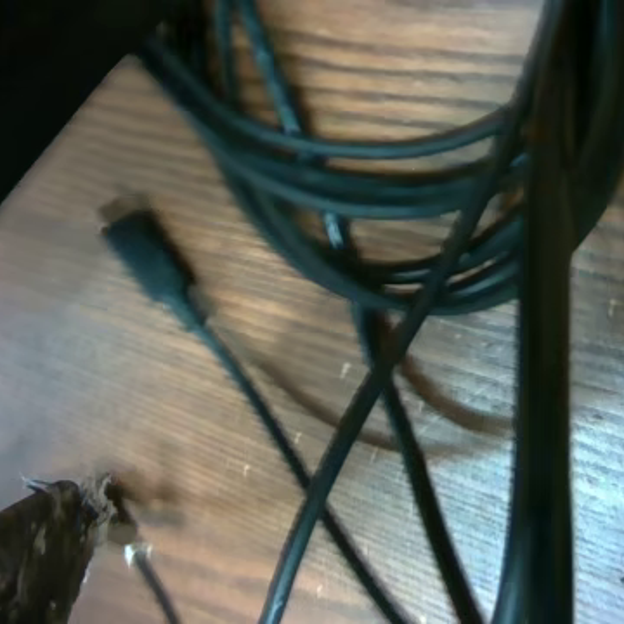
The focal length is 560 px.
I'd like the distance from the camera to the small connector @ [136, 234]. Give it in mm. Answer in JSON. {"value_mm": 151}
How much length does the small connector @ [136, 234] have (mm)? Answer in JSON. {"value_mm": 41}
